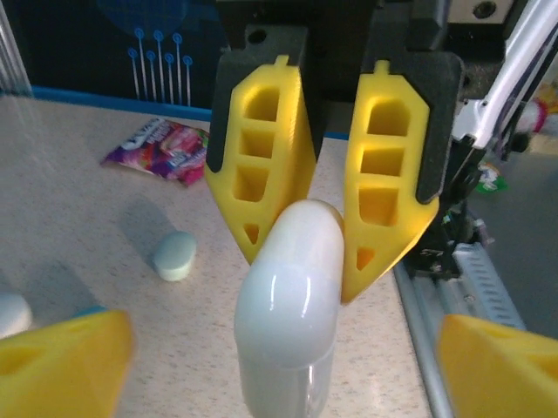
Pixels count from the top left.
how wide would u say the green case near x=174, y=255 is
[A] 0.07 m
[B] 0.12 m
[C] 0.20 m
[D] 0.04 m
=> [D]
how far away is the worktop near x=87, y=218 from the camera in this shot
[A] 2.76 m
[B] 0.43 m
[C] 1.48 m
[D] 0.80 m
=> [B]
Q: distance between the worktop near x=87, y=218 and the green case near x=174, y=255?
[A] 0.15 m
[B] 0.07 m
=> [A]
